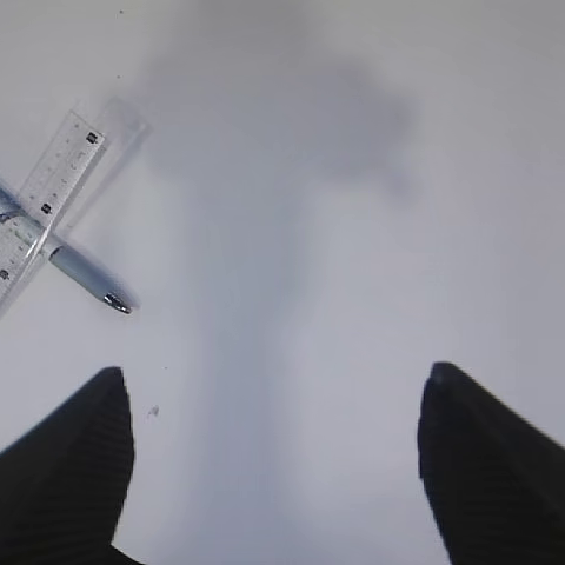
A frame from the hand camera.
- TCP approach offset of the ruler @ (x=62, y=166) (metres): 0.220
- the ruler @ (x=62, y=166) offset left or right of the jaws (metres; positive means right): -0.112
